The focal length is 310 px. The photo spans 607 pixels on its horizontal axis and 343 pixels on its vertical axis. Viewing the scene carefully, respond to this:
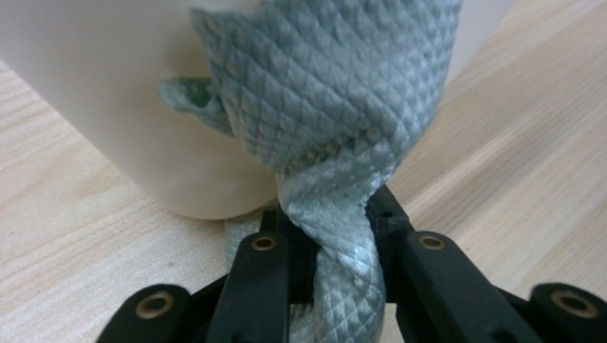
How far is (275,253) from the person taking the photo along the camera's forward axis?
69 mm

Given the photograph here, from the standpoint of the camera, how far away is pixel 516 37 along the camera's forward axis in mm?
199

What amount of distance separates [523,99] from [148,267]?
20.8cm

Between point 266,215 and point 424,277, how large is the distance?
0.161 ft

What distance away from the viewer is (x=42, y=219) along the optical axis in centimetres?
12.4

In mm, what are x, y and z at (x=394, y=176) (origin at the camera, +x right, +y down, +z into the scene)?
(42, 2, 145)

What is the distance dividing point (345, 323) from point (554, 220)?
0.423 feet

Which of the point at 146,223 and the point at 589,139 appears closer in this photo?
the point at 146,223

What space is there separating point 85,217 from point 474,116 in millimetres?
192

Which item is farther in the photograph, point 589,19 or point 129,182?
point 589,19

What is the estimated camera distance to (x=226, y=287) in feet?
0.190

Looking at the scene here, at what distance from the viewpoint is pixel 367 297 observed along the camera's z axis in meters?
0.070

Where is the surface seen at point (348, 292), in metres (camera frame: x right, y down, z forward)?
(0.010, 0.028, 0.071)

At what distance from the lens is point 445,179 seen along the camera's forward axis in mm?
147

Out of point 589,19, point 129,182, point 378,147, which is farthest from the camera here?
point 589,19

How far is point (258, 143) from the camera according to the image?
6.4 cm

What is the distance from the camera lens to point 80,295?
0.113 metres

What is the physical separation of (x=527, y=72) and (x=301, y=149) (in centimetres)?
18.8

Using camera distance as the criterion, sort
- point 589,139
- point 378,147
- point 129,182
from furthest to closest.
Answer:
point 589,139 → point 129,182 → point 378,147

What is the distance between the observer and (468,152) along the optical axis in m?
0.155

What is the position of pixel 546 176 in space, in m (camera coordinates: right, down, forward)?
(0.120, 0.002, 0.152)

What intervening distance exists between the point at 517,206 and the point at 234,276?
0.140 meters

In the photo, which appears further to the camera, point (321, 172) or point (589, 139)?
point (589, 139)
